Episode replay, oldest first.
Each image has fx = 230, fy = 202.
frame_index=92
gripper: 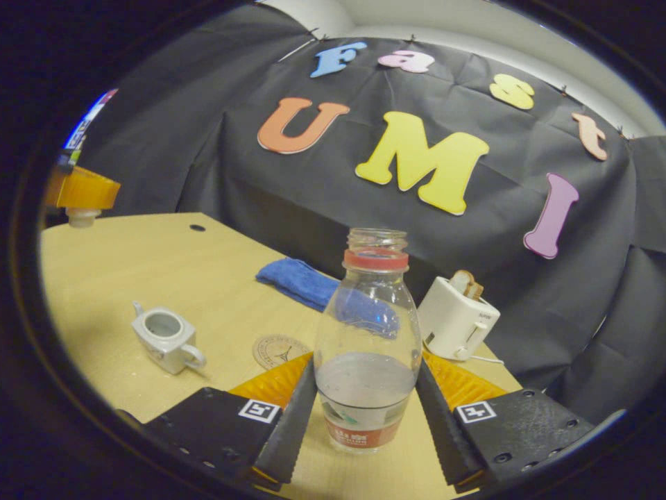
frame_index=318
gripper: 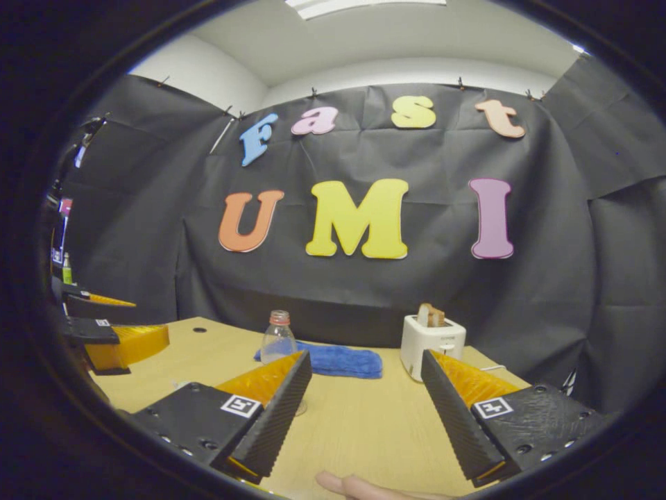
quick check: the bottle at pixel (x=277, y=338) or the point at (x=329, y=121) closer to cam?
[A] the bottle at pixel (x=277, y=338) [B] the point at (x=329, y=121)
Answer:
A
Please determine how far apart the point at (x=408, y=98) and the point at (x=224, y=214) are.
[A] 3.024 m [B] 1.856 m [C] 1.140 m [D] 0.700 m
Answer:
C
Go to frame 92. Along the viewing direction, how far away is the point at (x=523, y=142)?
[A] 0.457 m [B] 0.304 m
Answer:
A
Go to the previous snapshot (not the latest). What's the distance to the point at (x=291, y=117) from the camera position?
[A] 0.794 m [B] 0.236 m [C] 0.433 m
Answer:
A
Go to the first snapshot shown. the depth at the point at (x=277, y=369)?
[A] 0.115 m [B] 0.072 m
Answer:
A
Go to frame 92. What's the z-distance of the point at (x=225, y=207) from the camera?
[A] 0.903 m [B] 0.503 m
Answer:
A
